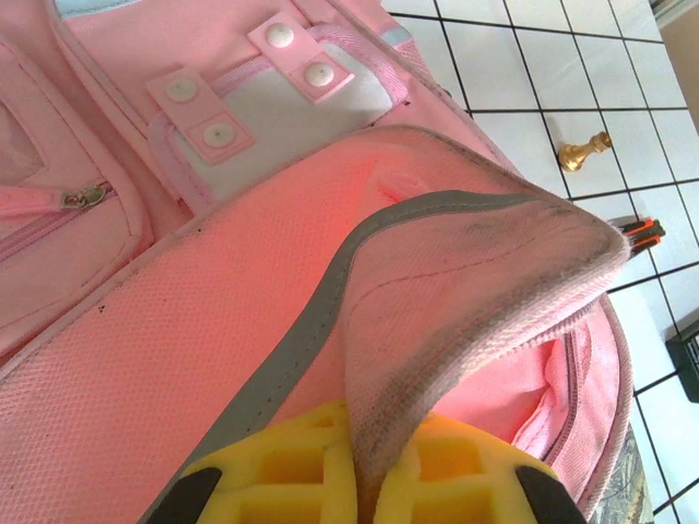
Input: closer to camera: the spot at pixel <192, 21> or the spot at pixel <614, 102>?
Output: The spot at pixel <192, 21>, by the look of it.
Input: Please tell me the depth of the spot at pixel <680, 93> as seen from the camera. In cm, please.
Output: It's about 58.4cm away.
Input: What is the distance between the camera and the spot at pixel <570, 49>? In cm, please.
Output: It's about 50.0cm away.
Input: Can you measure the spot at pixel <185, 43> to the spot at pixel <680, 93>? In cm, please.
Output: Roughly 65.6cm.
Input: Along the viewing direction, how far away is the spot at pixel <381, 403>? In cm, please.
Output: That's 7.3cm.
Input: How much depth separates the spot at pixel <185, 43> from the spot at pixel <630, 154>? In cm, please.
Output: 26.9cm farther.
